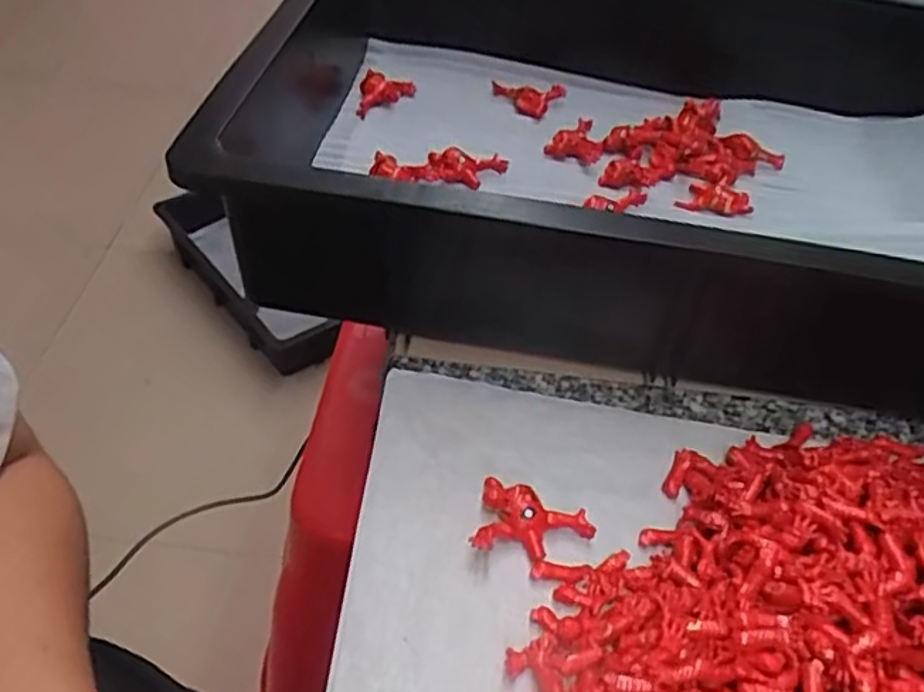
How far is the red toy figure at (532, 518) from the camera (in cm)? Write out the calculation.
Opposite edges: (481, 502), (596, 531)
Real span ≈ 4.7 cm
Span in pixels = sqrt((596 - 481)^2 + (531 - 502)^2) = 119 px
Focal length ≈ 800 px
Depth = focal length * real span / span in pixels = 800 * 4.7 / 119 = 31.6 cm
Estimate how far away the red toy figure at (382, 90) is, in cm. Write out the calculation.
Opposite edges: (355, 111), (415, 85)
Real span ≈ 4.3 cm
Span in pixels = sqrt((415 - 355)^2 + (111 - 85)^2) = 65 px
Depth = focal length * real span / span in pixels = 800 * 4.3 / 65 = 52.9 cm
